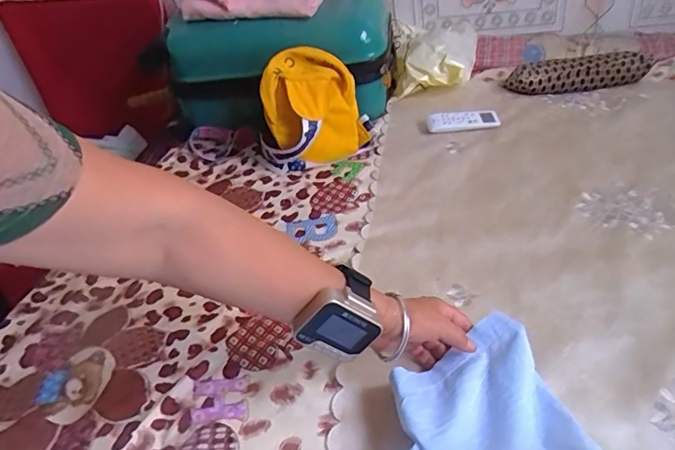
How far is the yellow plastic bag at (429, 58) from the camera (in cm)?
105.8
